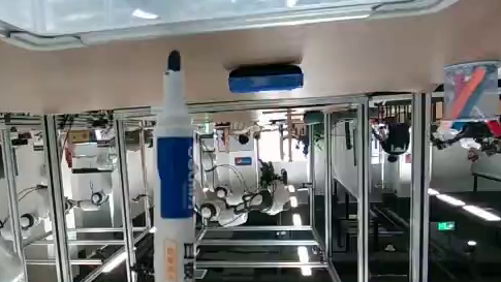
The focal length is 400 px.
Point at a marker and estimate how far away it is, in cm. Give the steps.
Pixel: (171, 242)
Edge pixels: (154, 236), (195, 236)
Span in pixels = 195 - 154 = 41 px
Actual span ≈ 1.3 cm
Depth = focal length × actual span / span in pixels = 400 × 1.3 / 41 = 12.7 cm
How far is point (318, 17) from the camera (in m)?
0.278
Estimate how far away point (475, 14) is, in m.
0.348
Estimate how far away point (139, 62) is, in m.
0.475
